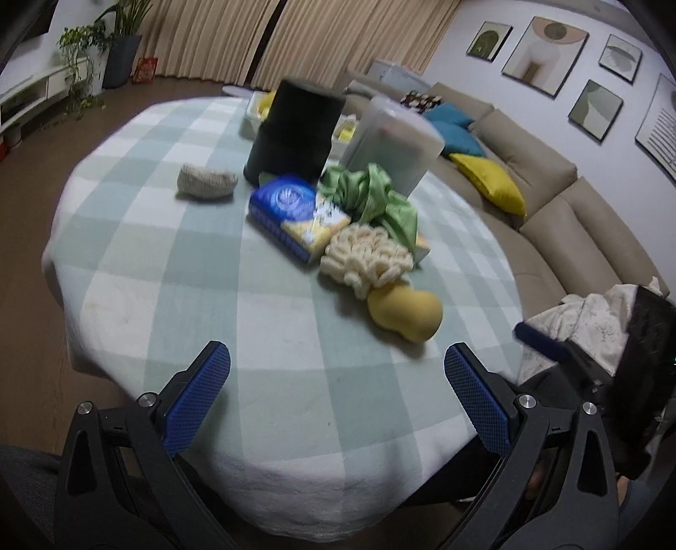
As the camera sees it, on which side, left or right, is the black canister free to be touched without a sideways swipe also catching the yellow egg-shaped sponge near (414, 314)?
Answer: left
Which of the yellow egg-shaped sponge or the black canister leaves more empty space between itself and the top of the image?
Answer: the yellow egg-shaped sponge
